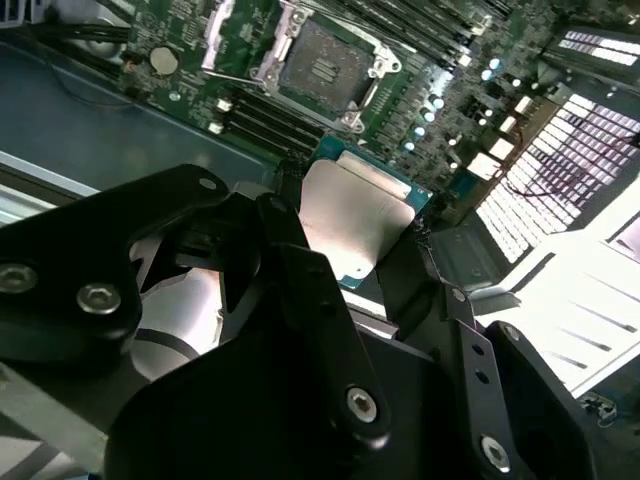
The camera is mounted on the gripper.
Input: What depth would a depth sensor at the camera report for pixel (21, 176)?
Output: about 7.7 inches
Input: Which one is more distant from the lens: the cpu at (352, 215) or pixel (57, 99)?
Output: pixel (57, 99)
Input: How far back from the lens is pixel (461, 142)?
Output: about 13.4 inches
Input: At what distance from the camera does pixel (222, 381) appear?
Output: about 2.6 inches
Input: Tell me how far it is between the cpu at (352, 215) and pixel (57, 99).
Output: about 12.2 inches
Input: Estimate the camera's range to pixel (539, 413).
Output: about 3.5 inches
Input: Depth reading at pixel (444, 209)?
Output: about 14.1 inches
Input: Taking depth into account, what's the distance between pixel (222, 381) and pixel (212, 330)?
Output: about 14.2 inches
